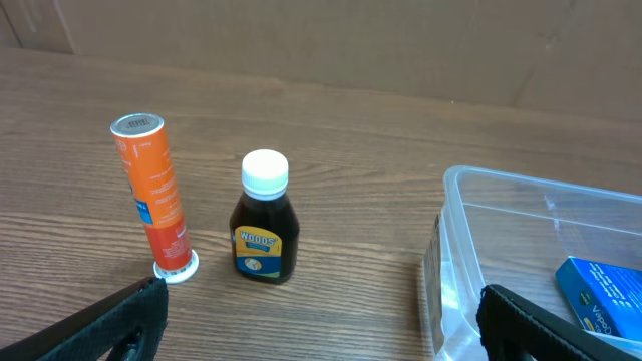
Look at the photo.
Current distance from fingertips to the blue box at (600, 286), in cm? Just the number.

28

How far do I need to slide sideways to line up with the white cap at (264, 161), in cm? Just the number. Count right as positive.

-4

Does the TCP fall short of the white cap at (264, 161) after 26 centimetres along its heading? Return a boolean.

false

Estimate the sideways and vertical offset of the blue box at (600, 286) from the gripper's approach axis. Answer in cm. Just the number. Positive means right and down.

(22, 12)

